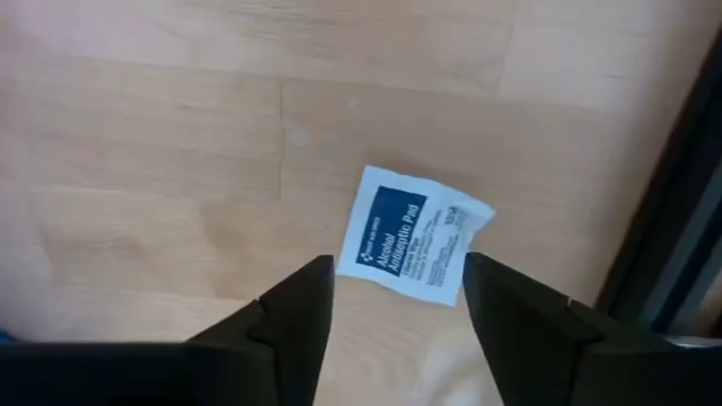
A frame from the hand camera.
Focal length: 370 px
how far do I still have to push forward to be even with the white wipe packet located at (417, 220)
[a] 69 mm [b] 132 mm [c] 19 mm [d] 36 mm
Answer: d
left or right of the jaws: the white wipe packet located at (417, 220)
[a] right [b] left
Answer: a
